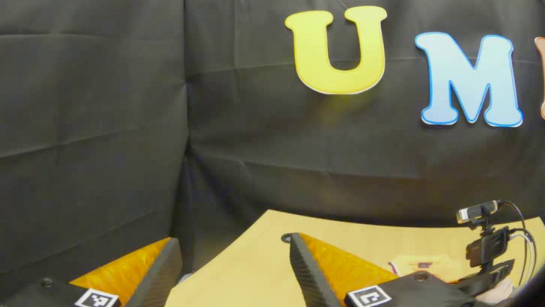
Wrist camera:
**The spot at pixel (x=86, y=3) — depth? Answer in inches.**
Estimated at 20.4 in.

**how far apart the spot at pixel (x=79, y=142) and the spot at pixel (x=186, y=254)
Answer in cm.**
Roughly 91.1 cm in a straight line.

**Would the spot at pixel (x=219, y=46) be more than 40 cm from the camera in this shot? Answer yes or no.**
yes

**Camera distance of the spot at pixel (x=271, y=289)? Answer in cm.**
The spot at pixel (x=271, y=289) sits about 49.3 cm away.

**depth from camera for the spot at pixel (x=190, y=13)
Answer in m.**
The camera is 1.013 m from the spot at pixel (x=190, y=13).

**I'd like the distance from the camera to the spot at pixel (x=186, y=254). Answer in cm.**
Maybe 118.3 cm.

